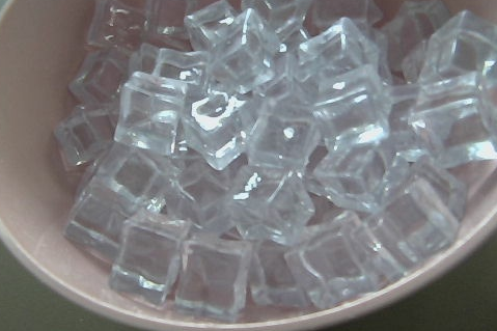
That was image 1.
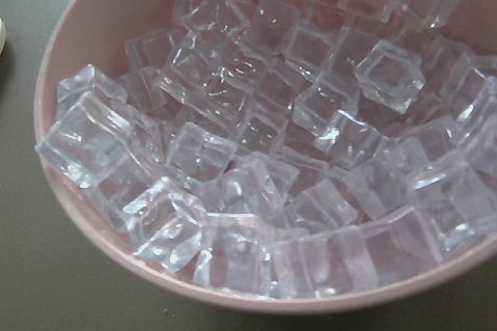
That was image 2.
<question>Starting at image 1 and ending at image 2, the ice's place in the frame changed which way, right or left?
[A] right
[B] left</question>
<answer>[A]</answer>
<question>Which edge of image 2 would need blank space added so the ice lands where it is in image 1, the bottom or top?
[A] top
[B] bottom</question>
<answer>[A]</answer>
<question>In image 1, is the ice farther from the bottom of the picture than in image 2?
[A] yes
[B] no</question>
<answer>[B]</answer>
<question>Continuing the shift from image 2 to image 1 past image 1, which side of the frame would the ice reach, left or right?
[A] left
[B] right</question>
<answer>[A]</answer>
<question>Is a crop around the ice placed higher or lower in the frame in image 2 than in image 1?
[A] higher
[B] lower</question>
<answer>[A]</answer>
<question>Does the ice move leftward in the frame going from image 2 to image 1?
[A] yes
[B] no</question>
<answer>[A]</answer>
